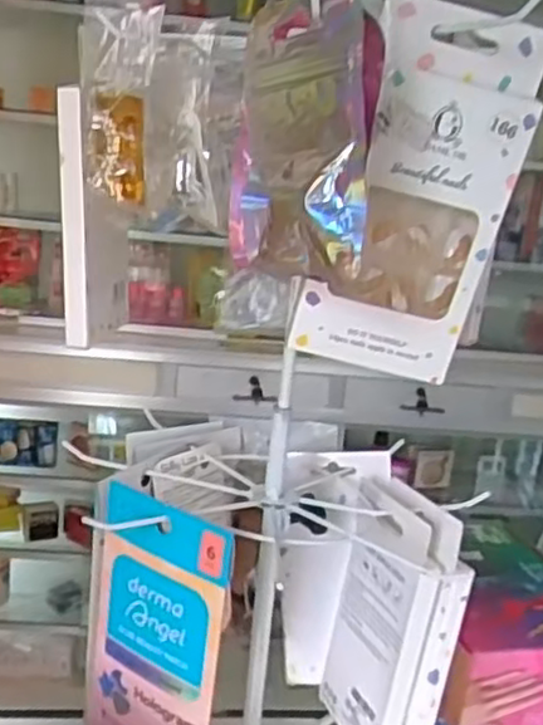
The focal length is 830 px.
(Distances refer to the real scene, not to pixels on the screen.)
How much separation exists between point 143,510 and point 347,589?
0.145 m

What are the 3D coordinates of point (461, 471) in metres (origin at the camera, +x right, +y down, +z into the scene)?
(0.477, 0.275, 2.107)

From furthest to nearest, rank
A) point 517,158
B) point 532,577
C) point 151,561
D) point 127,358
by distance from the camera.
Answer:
point 127,358
point 532,577
point 151,561
point 517,158

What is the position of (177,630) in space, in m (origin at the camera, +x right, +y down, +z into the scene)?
(-0.044, 0.126, 0.389)

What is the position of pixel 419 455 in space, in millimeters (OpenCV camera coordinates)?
(348, 220, 1977)

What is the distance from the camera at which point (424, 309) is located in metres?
0.356

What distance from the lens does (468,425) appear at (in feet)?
6.362

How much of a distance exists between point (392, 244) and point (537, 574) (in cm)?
43.1

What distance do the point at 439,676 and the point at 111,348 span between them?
145.7 centimetres

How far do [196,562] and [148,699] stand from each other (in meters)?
0.084

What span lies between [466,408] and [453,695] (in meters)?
1.346

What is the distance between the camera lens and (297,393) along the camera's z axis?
1.889 m

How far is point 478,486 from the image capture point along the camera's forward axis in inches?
81.07

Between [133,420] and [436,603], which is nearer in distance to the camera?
[436,603]

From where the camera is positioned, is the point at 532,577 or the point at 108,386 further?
the point at 108,386

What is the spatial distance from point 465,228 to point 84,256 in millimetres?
170

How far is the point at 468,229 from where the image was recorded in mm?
343

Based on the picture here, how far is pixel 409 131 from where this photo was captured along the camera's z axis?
32.5 centimetres

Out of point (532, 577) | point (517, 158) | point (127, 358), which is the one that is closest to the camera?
point (517, 158)

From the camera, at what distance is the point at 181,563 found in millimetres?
384

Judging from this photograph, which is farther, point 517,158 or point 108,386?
point 108,386

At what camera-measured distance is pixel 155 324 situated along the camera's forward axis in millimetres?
1752

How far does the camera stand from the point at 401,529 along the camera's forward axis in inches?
17.03
